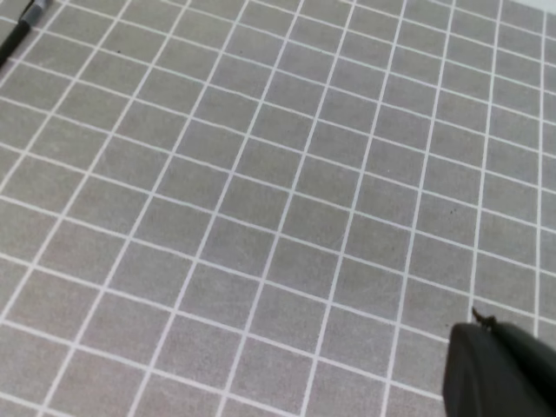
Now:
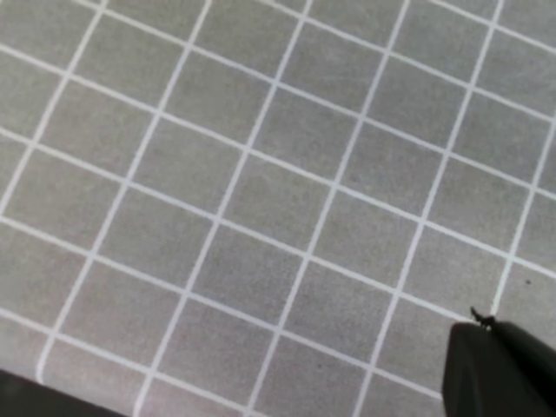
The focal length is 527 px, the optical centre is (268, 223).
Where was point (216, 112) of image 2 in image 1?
[125, 339]
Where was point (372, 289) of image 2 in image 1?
out of view
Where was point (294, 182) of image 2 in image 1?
[192, 394]
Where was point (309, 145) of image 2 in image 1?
[203, 360]
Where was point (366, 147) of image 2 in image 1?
[251, 358]
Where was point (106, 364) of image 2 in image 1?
out of view
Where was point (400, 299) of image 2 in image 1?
out of view
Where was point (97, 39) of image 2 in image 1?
[27, 289]
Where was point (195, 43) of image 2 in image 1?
[108, 285]
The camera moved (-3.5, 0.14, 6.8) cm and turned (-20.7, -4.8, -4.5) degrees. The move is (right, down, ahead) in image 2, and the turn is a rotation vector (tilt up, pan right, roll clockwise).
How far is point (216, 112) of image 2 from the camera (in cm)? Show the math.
In image 1: (125, 339)
Lens distortion: small
With the camera's turn undone = (125, 339) rotated by (20.7, 4.8, 4.5) degrees = (172, 136)
Parallax in x = 172 − 216 = -44 px
Pixels from centre = 172 − 268 = -96 px
Depth = (focal length × move right − pixels from centre × move ahead) / parallax = (527 × (-3.5) − (-96) × 6.8) / (-44) = (-1844.5 − (-652.8)) / (-44) = -1191.7 / (-44) = 27.1 cm
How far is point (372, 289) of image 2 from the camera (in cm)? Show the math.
In image 1: out of view, so can't triangulate
Estimated depth ≈ 26.5 cm
